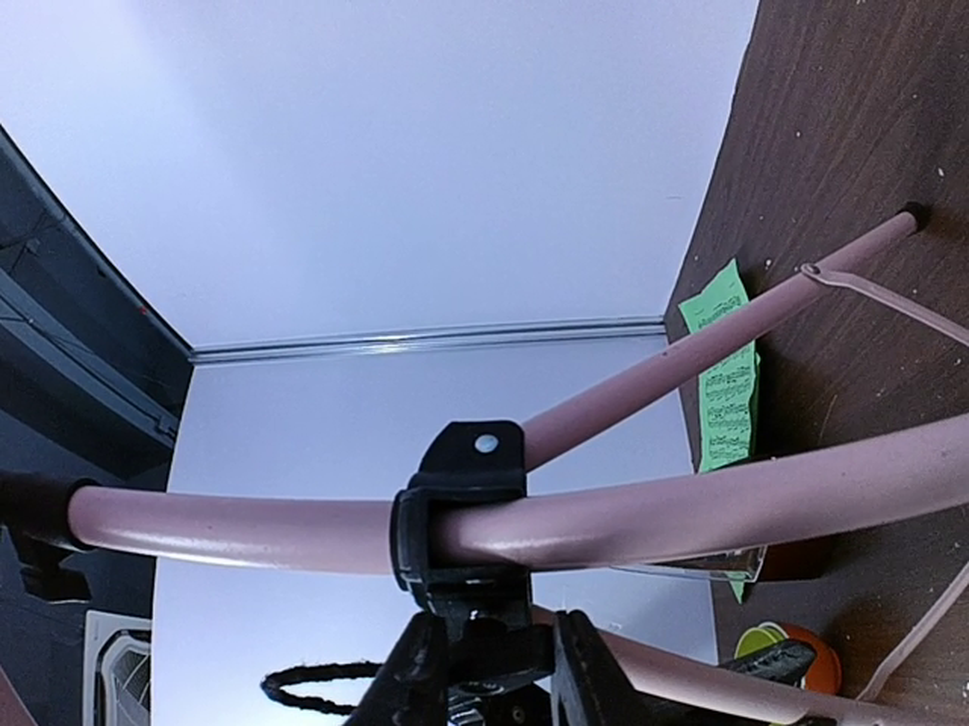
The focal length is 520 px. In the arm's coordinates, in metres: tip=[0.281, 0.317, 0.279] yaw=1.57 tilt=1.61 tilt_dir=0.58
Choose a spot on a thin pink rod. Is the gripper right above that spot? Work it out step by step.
Thin pink rod: pixel (903, 475)
Spot straight below the gripper: (501, 634)
Error right in the image ≈ -0.029 m (measured parallel to the ground, though from here the point appears right of the landing spot)
Error up in the image ≈ -0.015 m (measured parallel to the ground, though from here the point appears above the landing spot)
Image right, in the arm's axes = (cos(yaw), sin(yaw)) = (cos(1.57), sin(1.57)) = (0.001, 1.000)
Image up, in the arm's axes = (-sin(yaw), cos(yaw)) = (-1.000, 0.001)
Move = error right * image right + error up * image up = -0.029 * (0.001, 1.000) + (-0.015) * (-1.000, 0.001) = (0.015, -0.029) m
New position = tip + move = (0.281, 0.317) + (0.015, -0.029) = (0.296, 0.288) m
Length of the move = sqrt(0.015^2 + (-0.029)^2) = 0.033 m
Lined up (within 0.02 m)? 0.033 >= 0.02, so no
